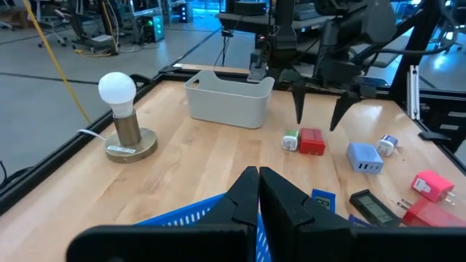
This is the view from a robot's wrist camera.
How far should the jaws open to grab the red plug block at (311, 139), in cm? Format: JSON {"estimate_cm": 4.6}
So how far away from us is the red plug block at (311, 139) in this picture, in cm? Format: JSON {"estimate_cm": 46.4}
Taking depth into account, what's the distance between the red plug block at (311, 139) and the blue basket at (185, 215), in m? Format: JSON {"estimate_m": 0.290}
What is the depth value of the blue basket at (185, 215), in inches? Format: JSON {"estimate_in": 11.2}
